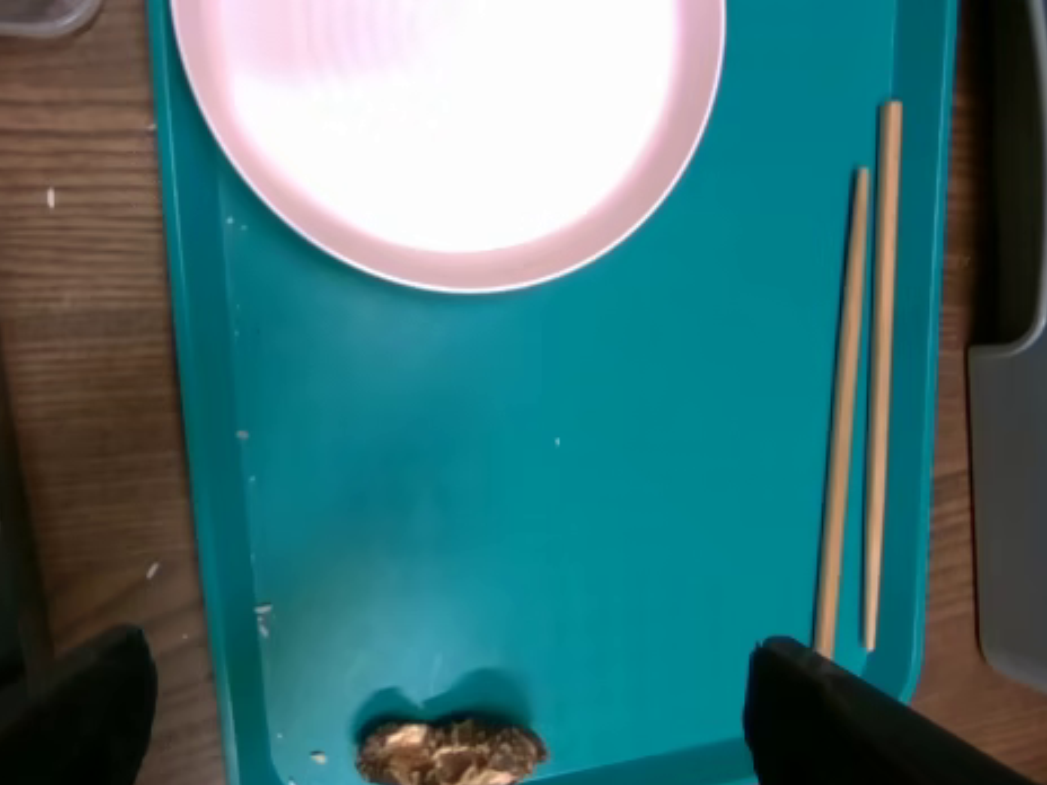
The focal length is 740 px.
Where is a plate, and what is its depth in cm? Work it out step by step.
Position in the image: (459, 131)
Endpoints: (222, 145), (696, 145)
Size in pixels = 696 - 222 = 474 px
Real size: about 16.4 cm
Depth = focal length * real size / size in pixels = 740 * 16.4 / 474 = 25.6 cm
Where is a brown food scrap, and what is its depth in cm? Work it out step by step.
Position in the image: (463, 761)
Endpoints: (357, 762), (544, 762)
Size in pixels = 544 - 357 = 187 px
Real size: about 7.2 cm
Depth = focal length * real size / size in pixels = 740 * 7.2 / 187 = 28.5 cm
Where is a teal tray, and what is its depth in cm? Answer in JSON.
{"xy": [508, 472], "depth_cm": 28.5}
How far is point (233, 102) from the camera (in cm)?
23.4
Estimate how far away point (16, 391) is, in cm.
24.3
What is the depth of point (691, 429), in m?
0.30
